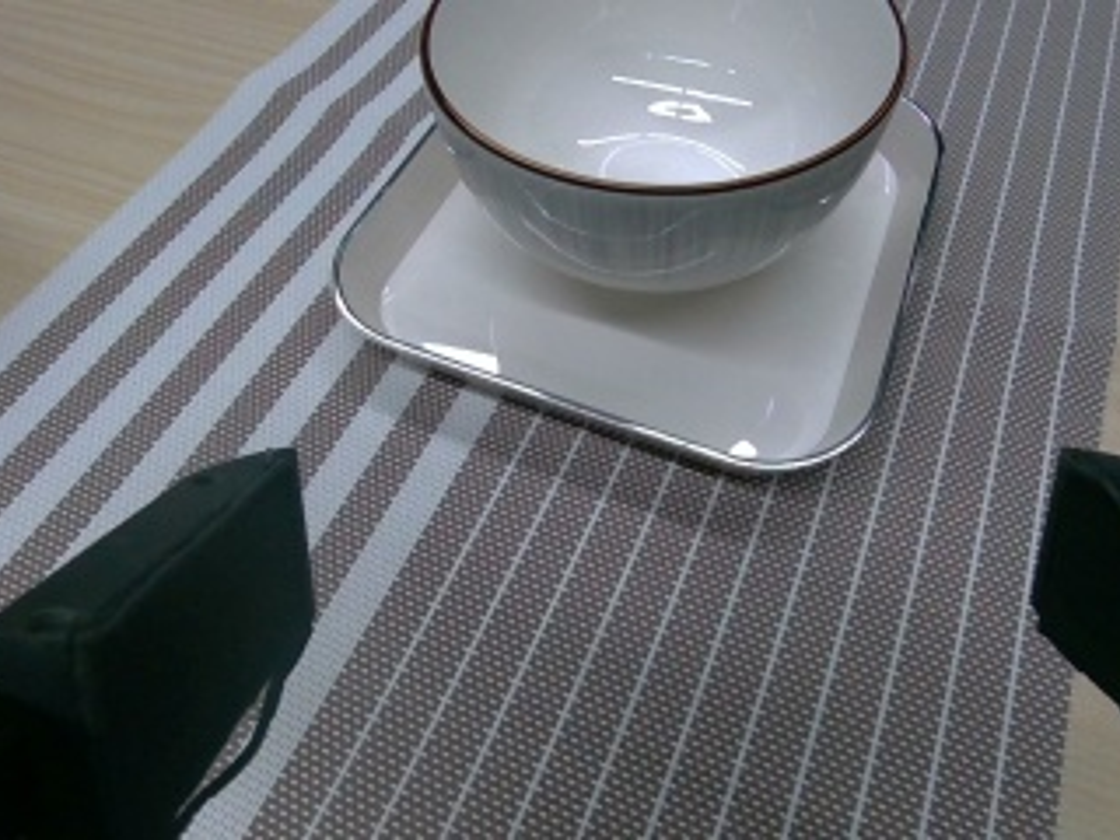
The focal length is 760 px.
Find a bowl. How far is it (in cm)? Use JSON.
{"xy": [659, 127], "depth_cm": 24.0}
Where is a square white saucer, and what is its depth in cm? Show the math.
Position in the image: (733, 372)
Edge pixels: (356, 323), (908, 282)
Apparent span = √((908 - 356)² + (323 - 282)²) = 554 px
Physical span ≈ 15.4 cm
Distance = focal length · physical span / apparent span = 760 · 15.4 / 554 = 21.1 cm
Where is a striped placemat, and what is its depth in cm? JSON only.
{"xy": [645, 645], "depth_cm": 17.4}
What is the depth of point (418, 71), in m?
0.283
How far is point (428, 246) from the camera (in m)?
0.234
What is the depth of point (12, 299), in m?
0.230
